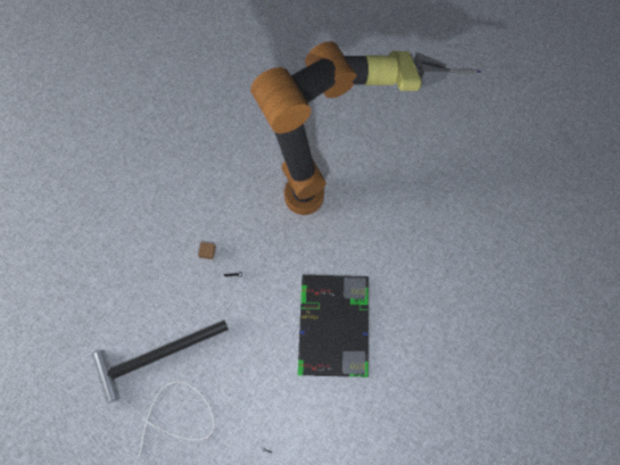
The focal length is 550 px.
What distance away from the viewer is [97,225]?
1.35 m

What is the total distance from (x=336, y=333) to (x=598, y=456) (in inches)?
25.01

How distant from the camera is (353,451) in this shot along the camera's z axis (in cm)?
117.6

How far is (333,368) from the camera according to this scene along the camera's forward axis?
1.23 meters

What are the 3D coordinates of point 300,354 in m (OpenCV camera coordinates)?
(-0.019, 0.274, 1.237)

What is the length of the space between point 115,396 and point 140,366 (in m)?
0.08

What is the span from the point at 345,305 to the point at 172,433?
46.3 centimetres

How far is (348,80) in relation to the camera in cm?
108.0

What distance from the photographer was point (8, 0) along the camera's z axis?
5.181ft

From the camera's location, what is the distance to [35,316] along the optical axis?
50.22 inches

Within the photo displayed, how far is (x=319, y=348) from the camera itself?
1.24m

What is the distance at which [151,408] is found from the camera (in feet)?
3.95

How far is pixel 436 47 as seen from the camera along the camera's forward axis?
1.54m

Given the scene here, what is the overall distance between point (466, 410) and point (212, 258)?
26.75 inches

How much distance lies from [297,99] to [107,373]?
2.403 feet

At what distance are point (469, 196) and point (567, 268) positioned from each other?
0.30m

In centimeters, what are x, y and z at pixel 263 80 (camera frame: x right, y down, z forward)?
(-7.7, -25.4, 91.6)

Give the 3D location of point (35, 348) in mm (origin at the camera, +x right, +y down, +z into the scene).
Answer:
(-604, 256, 1251)
